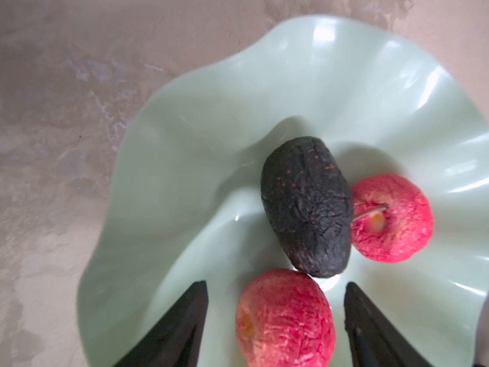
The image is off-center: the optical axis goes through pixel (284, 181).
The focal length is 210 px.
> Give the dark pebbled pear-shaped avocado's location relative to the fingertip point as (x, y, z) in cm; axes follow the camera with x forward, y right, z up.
(1.5, 1.8, 4.2)
